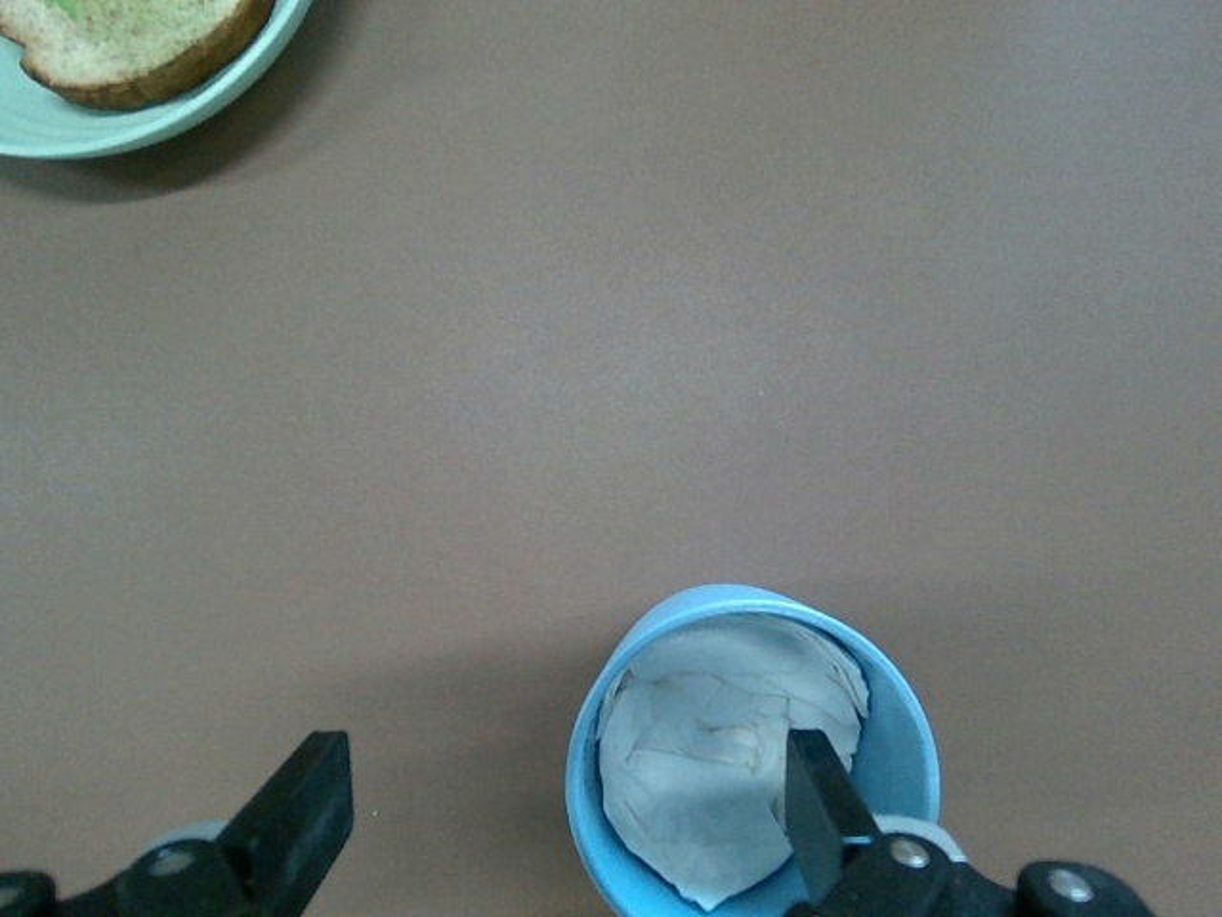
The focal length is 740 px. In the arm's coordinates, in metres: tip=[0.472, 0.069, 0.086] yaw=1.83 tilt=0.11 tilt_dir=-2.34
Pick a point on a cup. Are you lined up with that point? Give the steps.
Cup: at (755, 755)
Spot straight below the gripper: (570, 746)
Gap right in the image ≈ 0.043 m
Gap up in the image ≈ -0.009 m
Image right, in the arm's axes = (cos(yaw), sin(yaw)) = (cos(1.83), sin(1.83)) = (-0.256, 0.967)
Image up, in the arm's axes = (-sin(yaw), cos(yaw)) = (-0.967, -0.256)
Move = gap right × image right + gap up × image up = 0.043 × (-0.256, 0.967) + (-0.009) × (-0.967, -0.256) = (-0.002, 0.044) m
New position = tip + move = (0.472, 0.069) + (-0.002, 0.044) = (0.470, 0.113) m
Length of the move = √((-0.002)² + 0.044²) = 0.044 m
Lined up (within 0.02 m)? 0.044 ≥ 0.02, so no
